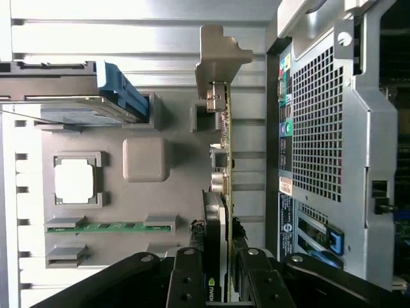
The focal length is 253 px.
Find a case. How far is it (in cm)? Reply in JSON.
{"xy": [332, 128], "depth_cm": 18.0}
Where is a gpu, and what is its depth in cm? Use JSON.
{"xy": [224, 160], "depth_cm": 14.6}
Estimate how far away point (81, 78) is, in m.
0.149
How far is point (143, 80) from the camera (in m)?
0.305
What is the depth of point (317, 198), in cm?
20.4
